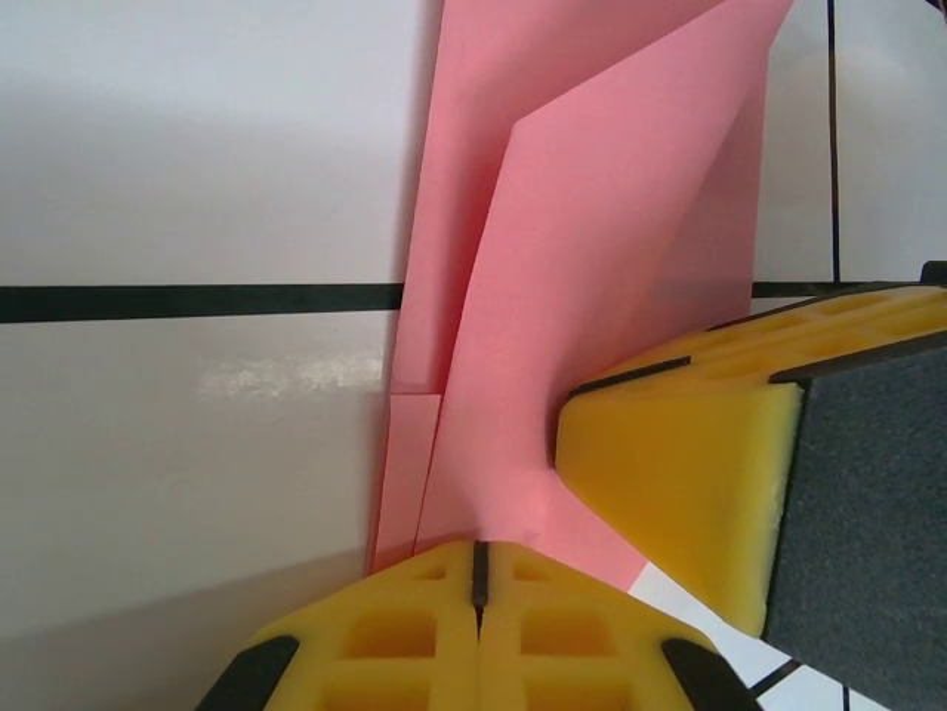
**Question:** Would the paper at <592, 222> remain out ahead of the end effector after it moves 2 centimetres forward?
**Answer:** Yes.

**Question:** In the gripper's camera frame: up or down to point at the paper at <592, 222>?
**Answer:** Up.

**Question:** I need to line up with the paper at <592, 222>. How far sideways?
**Answer:** Right: 2.0 centimetres.

